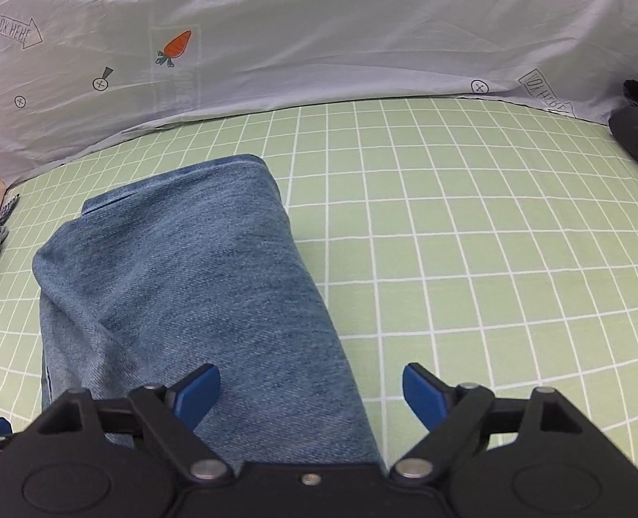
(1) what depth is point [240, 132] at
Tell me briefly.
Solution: About 18.3 inches.
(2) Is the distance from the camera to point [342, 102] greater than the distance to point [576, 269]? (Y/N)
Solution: Y.
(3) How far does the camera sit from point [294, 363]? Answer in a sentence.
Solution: I'd estimate 6.6 inches.
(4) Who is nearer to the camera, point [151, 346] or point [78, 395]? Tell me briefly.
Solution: Looks like point [78, 395].
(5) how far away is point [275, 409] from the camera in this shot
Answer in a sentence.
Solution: Its depth is about 6.2 inches.
